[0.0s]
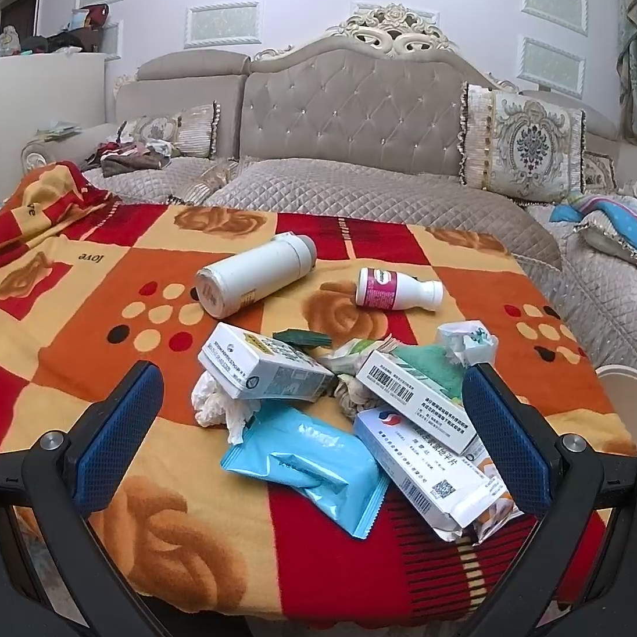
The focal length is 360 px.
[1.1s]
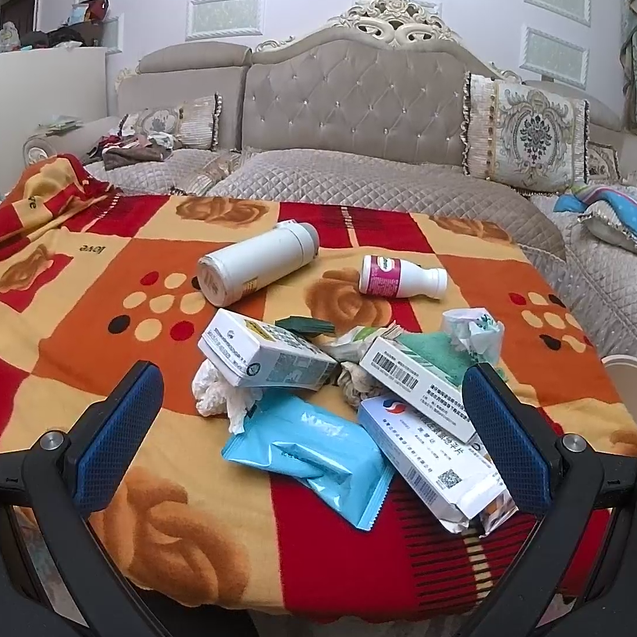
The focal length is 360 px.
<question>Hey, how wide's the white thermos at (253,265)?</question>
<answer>6.2 cm</answer>
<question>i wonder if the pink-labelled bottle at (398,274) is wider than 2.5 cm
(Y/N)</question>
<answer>Y</answer>
